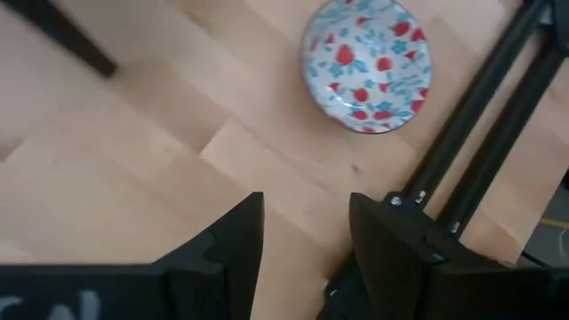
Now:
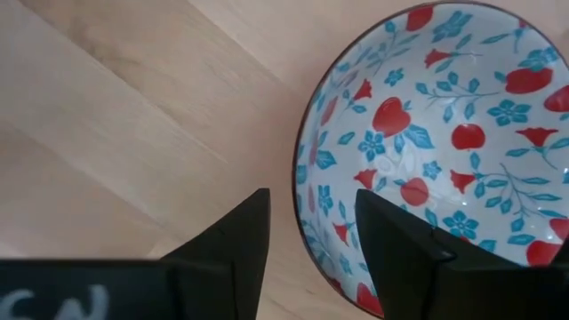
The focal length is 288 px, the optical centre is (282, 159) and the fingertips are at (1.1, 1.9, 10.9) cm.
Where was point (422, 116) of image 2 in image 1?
[361, 55]
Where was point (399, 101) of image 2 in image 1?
[348, 46]
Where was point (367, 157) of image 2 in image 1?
[334, 75]
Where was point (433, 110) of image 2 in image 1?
[365, 51]
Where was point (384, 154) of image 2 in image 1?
[343, 74]
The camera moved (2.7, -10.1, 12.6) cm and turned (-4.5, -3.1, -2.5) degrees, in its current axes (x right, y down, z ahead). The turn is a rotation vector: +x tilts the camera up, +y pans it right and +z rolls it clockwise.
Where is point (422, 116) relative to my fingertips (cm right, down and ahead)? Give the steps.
Match in image 1: (361, 55)
Lens distortion: small
Without the rotation = (361, 55) rotated by (4.5, 3.1, 2.5) degrees = (386, 31)
Parallax in y = 31 − 116 = -85 px
Pixels from centre = 31 − 159 = -128 px
Depth = (focal length × move down − pixels from centre × move ahead) / parallax = (288 × (-10.1) − (-128) × 12.6) / (-85) = (-2908.8 − (-1612.8)) / (-85) = -1296 / (-85) = 15.2 cm
Right of the camera = (x − centre x) × depth / focal length = (422 − 282) × 15.2 / 288 = 7.4 cm
Down from the camera = (y − centre y) × depth / focal length = (116 − 159) × 15.2 / 288 = -2.3 cm
From the fingertips = (right, down, depth) − fingertips = (7.4, -2.3, 15.2) − (1.1, 1.9, 10.9) = (6.3, -4.2, 4.3) cm
If I closed now, would that point be between the fingertips? no
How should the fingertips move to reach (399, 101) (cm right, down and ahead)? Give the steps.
Match in image 1: (348, 46)
Lens distortion: small
Without the rotation = (348, 46) rotated by (4.5, 3.1, 2.5) degrees = (373, 21)
Parallax in y = 21 − 101 = -80 px
Pixels from centre = 21 − 159 = -138 px
Depth = (focal length × move down − pixels from centre × move ahead) / parallax = (288 × (-10.1) − (-138) × 12.6) / (-80) = (-2908.8 − (-1738.8)) / (-80) = -1170 / (-80) = 14.6 cm
Right of the camera = (x − centre x) × depth / focal length = (399 − 282) × 14.6 / 288 = 5.9 cm
Down from the camera = (y − centre y) × depth / focal length = (101 − 159) × 14.6 / 288 = -2.9 cm
From the fingertips = (right, down, depth) − fingertips = (5.9, -2.9, 14.6) − (1.1, 1.9, 10.9) = (4.8, -4.8, 3.7) cm
If I closed now, would that point be between the fingertips? no
